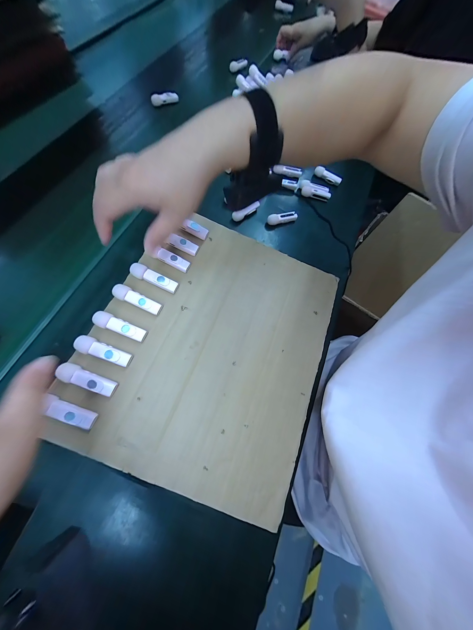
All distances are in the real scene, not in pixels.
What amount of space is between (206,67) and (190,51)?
71 mm

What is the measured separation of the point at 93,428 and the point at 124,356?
0.268 ft

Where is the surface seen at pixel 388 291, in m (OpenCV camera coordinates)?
(0.516, -0.078, 0.721)

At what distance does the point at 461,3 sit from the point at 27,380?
34.28 inches

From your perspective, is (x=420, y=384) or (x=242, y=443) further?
(x=242, y=443)

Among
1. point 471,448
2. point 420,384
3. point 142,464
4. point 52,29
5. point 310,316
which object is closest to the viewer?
point 471,448

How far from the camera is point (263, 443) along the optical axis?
0.849 feet

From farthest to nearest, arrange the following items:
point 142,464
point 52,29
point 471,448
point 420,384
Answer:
point 52,29 > point 142,464 > point 420,384 > point 471,448

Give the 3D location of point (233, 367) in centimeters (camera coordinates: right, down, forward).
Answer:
(-0.4, 7.0, 28.3)

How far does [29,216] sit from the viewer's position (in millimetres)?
614

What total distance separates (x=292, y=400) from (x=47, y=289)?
2.702 feet

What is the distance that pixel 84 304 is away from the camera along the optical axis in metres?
0.32

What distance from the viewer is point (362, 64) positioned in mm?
198

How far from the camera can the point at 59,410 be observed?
0.22 meters

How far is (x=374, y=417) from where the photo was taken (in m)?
0.21

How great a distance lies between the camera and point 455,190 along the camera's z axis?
0.650 ft

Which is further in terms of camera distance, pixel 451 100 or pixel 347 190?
pixel 347 190

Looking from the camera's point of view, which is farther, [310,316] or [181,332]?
[310,316]

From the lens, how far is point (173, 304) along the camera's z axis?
295mm

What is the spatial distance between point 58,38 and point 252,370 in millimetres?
874

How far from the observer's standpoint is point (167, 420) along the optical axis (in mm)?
249

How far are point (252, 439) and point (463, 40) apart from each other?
36.45 inches

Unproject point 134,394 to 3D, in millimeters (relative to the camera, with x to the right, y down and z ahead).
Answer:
(-122, 95, 254)
